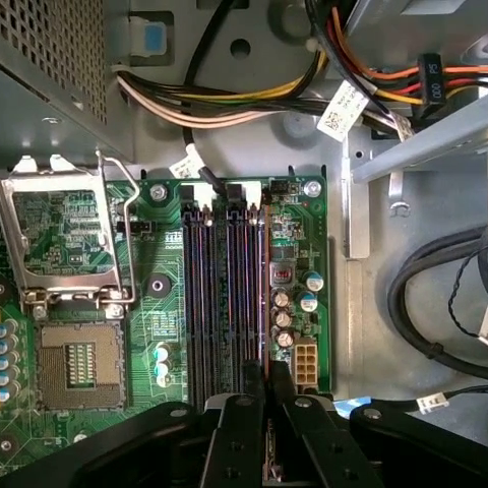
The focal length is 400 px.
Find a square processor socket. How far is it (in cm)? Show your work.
Position in the image: (79, 355)
Edge pixels: (38, 366), (123, 366)
Size in pixels = 123 − 38 = 85 px
True size ≈ 4.0 cm
Distance = focal length × true size ÷ size in pixels = 400 × 4.0 ÷ 85 = 18.8 cm
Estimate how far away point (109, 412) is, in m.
0.190
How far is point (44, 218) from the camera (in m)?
0.186
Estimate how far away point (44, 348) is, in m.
0.186
